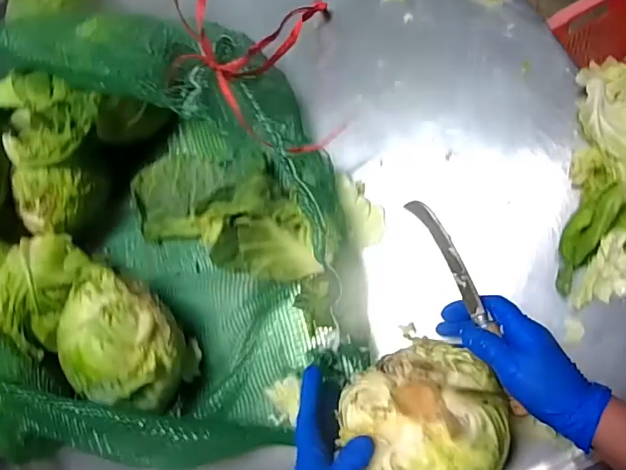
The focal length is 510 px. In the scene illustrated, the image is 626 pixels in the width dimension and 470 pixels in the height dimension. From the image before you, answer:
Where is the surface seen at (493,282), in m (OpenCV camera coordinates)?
(0.173, 0.046, 0.470)

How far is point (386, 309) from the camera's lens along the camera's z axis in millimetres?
501

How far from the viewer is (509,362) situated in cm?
34.9

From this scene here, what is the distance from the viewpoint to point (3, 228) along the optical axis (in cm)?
56.3

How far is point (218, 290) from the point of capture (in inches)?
21.47

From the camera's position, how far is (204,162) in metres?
0.567

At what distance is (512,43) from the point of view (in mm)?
505

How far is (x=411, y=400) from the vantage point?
1.151 ft

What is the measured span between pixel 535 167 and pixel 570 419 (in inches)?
10.42

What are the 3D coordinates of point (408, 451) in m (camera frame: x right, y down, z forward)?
(0.063, 0.154, 0.335)

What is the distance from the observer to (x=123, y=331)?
46.6 centimetres

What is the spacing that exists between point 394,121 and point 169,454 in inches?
16.40

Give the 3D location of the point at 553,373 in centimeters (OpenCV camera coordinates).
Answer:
(17.2, 10.3, 33.2)

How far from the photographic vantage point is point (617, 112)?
45.8cm
